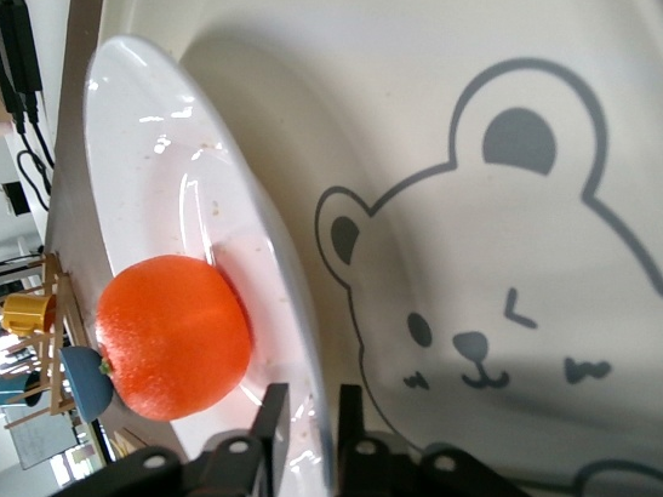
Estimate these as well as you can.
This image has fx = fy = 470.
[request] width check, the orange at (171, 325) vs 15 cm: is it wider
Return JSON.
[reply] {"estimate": false}
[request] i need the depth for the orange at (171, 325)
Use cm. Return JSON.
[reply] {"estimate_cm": 19.3}
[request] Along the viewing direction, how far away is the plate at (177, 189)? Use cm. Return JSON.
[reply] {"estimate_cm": 23.6}
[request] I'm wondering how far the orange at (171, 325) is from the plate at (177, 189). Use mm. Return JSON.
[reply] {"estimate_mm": 76}
